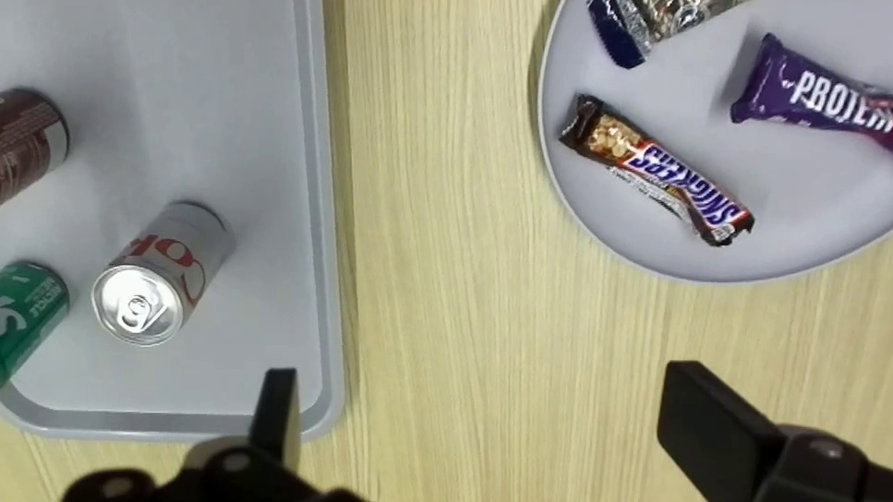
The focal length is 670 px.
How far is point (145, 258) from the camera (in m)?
0.392
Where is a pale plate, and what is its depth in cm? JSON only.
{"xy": [818, 240], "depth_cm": 43.9}
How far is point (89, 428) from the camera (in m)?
0.569
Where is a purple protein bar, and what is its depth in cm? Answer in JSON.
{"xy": [837, 105], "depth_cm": 37.4}
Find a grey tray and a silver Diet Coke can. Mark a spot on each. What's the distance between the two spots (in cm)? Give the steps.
Grey tray: at (199, 83), depth ≈ 43.2 cm
Silver Diet Coke can: at (167, 271), depth ≈ 39.1 cm
Difference in the image plane ≈ 12.4 cm
Depth difference = 43.2 − 39.1 = 4.1 cm
Total distance = √(difference in the image plane² + depth difference²) = √(12.4² + 4.1²) = 13.1 cm
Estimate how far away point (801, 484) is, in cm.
9.6
